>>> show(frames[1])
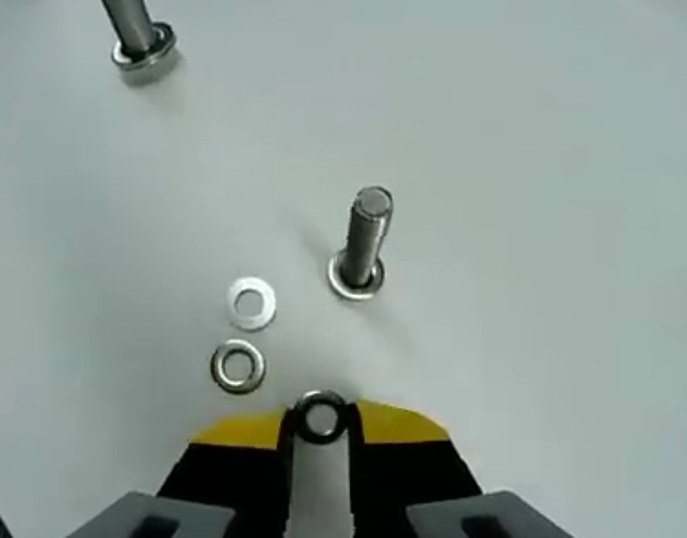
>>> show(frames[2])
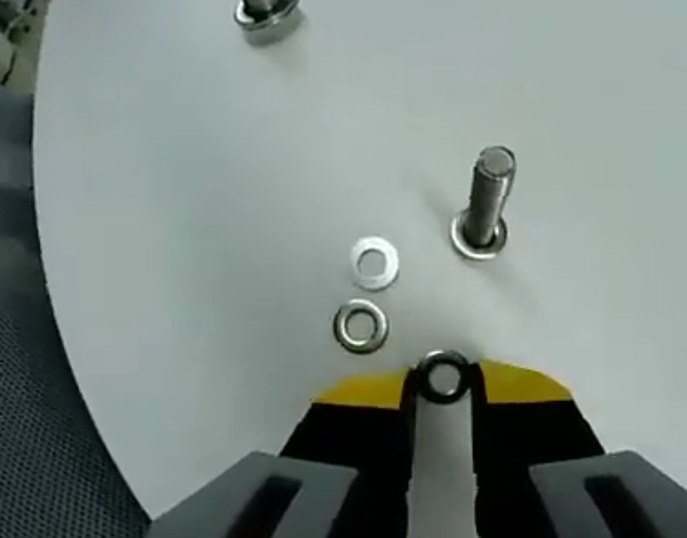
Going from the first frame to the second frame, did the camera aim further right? no
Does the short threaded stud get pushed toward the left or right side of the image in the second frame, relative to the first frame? right
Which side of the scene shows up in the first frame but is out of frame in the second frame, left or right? right
